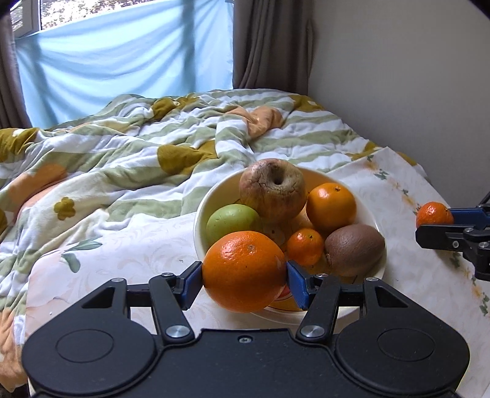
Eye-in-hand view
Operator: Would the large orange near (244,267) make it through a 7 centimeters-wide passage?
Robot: yes
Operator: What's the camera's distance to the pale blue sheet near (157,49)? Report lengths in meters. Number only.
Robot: 0.960
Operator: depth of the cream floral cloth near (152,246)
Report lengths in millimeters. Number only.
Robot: 234
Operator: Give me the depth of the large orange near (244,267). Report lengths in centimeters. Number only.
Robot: 12.7
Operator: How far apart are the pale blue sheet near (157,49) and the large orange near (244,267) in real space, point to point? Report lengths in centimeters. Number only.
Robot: 135.7
